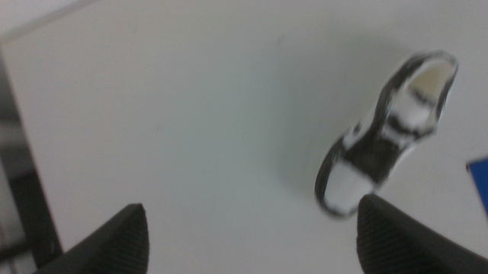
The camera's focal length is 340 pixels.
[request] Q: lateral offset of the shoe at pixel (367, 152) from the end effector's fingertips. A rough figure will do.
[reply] Right 4in.
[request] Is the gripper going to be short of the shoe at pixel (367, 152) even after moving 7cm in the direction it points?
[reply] Yes.
